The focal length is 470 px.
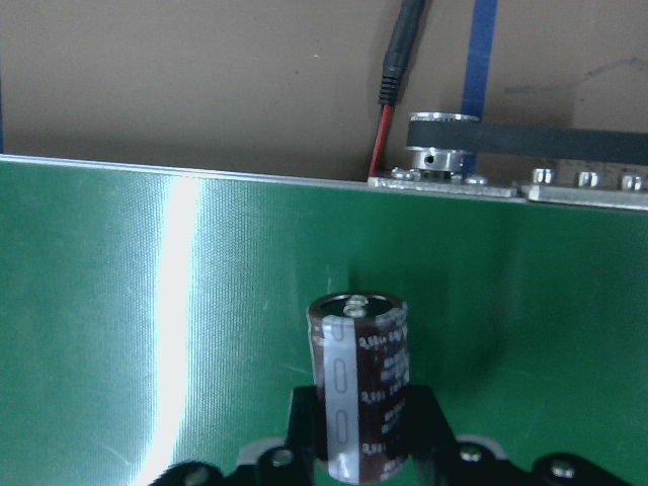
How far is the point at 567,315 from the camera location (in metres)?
0.163

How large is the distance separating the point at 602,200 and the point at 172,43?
0.655 ft

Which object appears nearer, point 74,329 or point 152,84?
point 74,329

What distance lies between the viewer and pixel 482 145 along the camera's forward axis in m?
0.174

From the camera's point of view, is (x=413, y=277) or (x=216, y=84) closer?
(x=413, y=277)

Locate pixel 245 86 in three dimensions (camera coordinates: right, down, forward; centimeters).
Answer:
(-4.1, -7.4, 22.6)

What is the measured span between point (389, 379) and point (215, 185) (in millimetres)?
90

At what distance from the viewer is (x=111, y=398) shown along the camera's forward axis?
192 millimetres

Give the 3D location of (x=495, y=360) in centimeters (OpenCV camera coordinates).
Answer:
(6.0, 4.4, 16.9)

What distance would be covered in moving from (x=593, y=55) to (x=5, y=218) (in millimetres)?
255

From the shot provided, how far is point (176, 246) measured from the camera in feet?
0.576

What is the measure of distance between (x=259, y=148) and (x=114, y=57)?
8.5 cm

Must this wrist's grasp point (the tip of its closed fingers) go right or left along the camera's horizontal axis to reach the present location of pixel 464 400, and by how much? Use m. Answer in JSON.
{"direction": "right", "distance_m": 0.039}

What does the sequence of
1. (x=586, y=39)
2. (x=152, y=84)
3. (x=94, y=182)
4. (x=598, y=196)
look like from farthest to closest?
(x=152, y=84) > (x=586, y=39) > (x=94, y=182) > (x=598, y=196)

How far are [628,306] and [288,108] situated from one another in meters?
0.163

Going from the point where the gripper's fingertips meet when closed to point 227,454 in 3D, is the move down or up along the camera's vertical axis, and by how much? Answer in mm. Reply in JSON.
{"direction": "down", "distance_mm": 27}

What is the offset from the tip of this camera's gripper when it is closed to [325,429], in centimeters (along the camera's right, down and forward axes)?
(-1.2, -0.3, -1.9)

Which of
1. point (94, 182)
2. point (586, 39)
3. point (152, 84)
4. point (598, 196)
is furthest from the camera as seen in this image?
point (152, 84)

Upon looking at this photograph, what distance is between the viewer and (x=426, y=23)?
0.211 meters

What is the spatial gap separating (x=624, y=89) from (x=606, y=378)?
12.7cm

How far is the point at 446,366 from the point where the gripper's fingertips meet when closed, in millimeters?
37

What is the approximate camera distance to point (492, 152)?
0.567 ft

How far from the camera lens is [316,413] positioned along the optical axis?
143 mm

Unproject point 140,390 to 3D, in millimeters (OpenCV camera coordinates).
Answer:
(-77, 61, 189)

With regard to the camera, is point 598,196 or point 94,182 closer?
point 598,196

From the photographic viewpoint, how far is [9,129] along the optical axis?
0.244 metres

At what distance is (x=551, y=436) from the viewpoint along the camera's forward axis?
0.565ft
